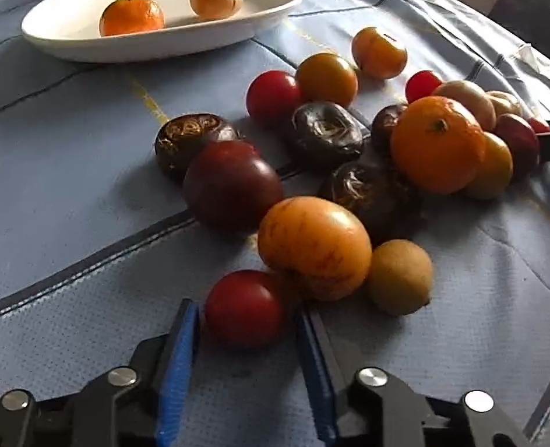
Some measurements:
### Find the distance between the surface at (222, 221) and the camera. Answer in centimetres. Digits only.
13.5

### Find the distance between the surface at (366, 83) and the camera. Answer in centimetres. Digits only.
24.6

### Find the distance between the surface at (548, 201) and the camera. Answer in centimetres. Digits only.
18.3

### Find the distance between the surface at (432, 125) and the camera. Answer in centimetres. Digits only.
13.9

